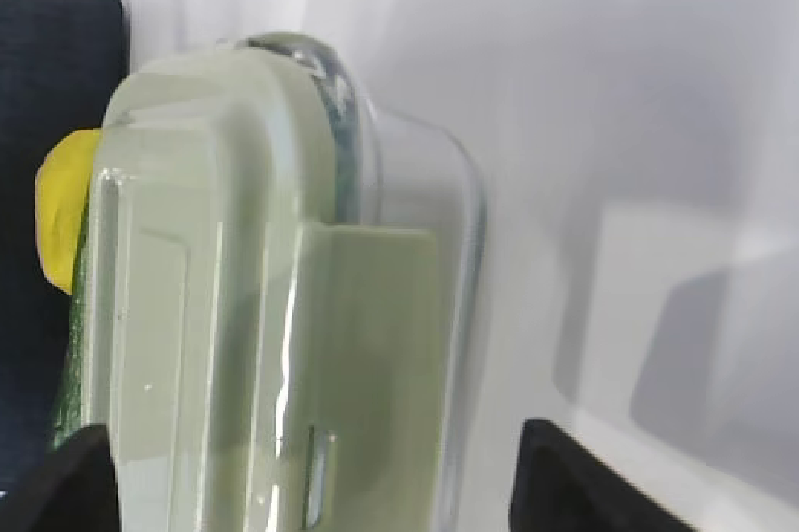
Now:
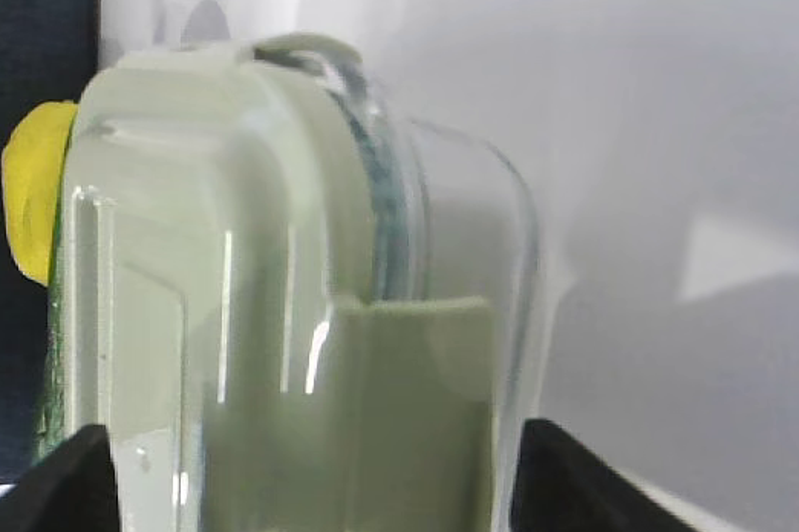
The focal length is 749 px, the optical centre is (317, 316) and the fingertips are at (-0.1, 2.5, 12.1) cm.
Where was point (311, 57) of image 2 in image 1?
[297, 49]
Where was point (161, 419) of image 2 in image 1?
[166, 358]
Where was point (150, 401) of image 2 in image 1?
[157, 344]
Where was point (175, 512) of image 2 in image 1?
[174, 435]
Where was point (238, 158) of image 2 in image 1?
[232, 121]
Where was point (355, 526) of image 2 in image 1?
[320, 419]
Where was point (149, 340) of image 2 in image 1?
[158, 292]
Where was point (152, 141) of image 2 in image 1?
[165, 121]
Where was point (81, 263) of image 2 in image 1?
[104, 235]
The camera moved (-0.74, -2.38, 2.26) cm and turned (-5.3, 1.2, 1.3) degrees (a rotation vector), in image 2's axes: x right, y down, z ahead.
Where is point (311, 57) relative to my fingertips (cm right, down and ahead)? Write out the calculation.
Same point in image 1: (297, 49)
Lens distortion: small
With the camera's turn undone = (297, 49) rotated by (5.3, -1.2, -1.3) degrees = (273, -32)
Disparity in y = -32 - 57 = -89 px
Pixels from centre = -32 - 316 = -348 px
Depth = (focal length * move down - pixels from centre * move ahead) / disparity = (749 * (-2.38) - (-348) * 2.26) / (-89) = (-1782.62 - (-786.48)) / (-89) = -996.14 / (-89) = 11.2 cm
Right of the camera = (x - centre x) * depth / focal length = (311 - 317) * 11.2 / 749 = -0.1 cm
Down from the camera = (y - centre y) * depth / focal length = (57 - 316) * 11.2 / 749 = -3.9 cm
Offset = (right, down, depth) - fingertips = (-0.1, -3.9, 11.2) - (-0.1, 2.5, 12.1) = (0.0, -6.4, -0.9) cm
Would closing now pinch that exact spot? no
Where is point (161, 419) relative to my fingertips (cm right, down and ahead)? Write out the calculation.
Same point in image 1: (166, 358)
Lens distortion: small
With the camera's turn undone = (166, 358) rotated by (5.3, -1.2, -1.3) degrees = (150, 292)
Disparity in y = 292 - 419 = -127 px
Pixels from centre = 292 - 316 = -24 px
Depth = (focal length * move down - pixels from centre * move ahead) / disparity = (749 * (-2.38) - (-24) * 2.26) / (-127) = (-1782.62 - (-54.24)) / (-127) = -1728.38 / (-127) = 13.6 cm
Right of the camera = (x - centre x) * depth / focal length = (161 - 317) * 13.6 / 749 = -2.8 cm
Down from the camera = (y - centre y) * depth / focal length = (419 - 316) * 13.6 / 749 = 1.9 cm
Offset = (right, down, depth) - fingertips = (-2.8, 1.9, 13.6) - (-0.1, 2.5, 12.1) = (-2.7, -0.6, 1.5) cm
Would closing now pinch that exact spot? no
